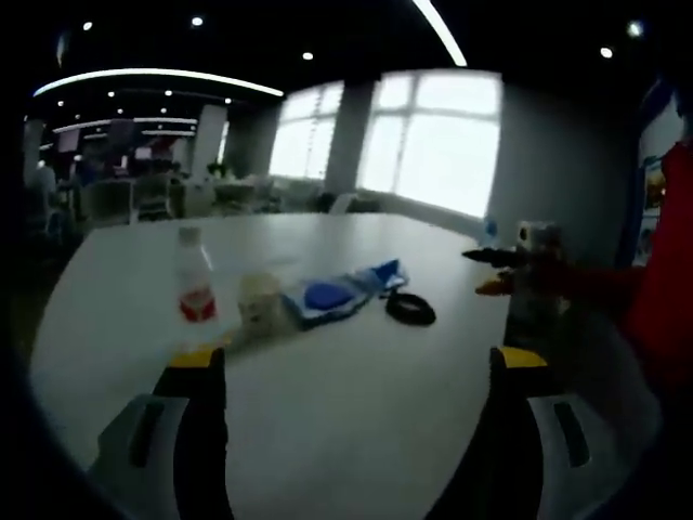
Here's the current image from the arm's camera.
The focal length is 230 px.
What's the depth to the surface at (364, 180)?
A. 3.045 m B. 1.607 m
A.

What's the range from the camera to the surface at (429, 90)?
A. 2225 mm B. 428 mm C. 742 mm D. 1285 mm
A.

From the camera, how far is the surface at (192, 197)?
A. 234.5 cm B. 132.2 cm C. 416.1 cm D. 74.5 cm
A.

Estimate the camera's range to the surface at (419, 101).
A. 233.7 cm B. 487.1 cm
A.

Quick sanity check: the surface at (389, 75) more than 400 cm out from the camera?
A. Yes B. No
B.

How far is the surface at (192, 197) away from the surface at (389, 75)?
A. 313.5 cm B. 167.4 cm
A.

